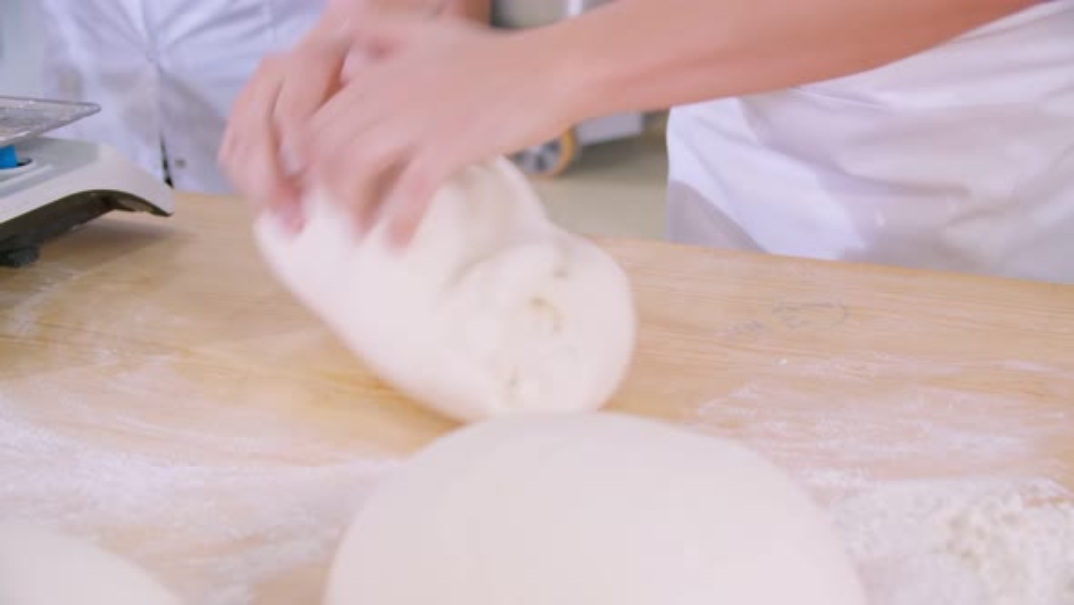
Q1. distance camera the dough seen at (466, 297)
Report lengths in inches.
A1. 33.6 inches.

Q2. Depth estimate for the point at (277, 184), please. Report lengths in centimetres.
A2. 91.2 centimetres.

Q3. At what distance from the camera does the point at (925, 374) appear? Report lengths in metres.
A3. 0.917 metres.

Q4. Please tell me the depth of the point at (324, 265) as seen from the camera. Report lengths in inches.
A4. 34.9 inches.

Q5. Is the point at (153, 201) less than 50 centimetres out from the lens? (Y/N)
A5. N.

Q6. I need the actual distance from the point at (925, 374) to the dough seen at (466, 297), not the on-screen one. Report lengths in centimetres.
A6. 26.2 centimetres.

